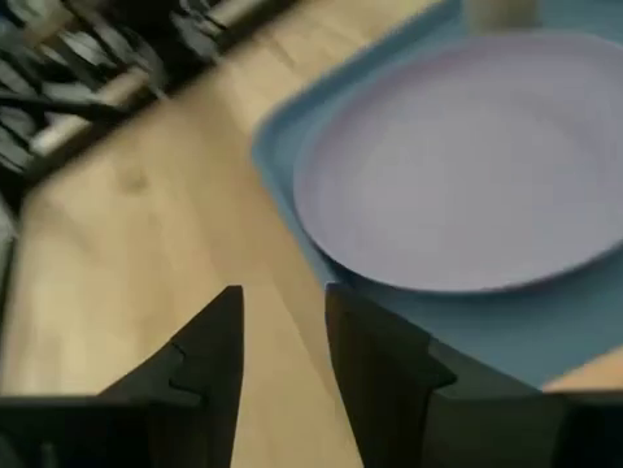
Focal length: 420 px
How big is the gap between the gripper tips and the plate at (486, 169), in centimeters? Reply in plain English.
About 29.3 centimeters.

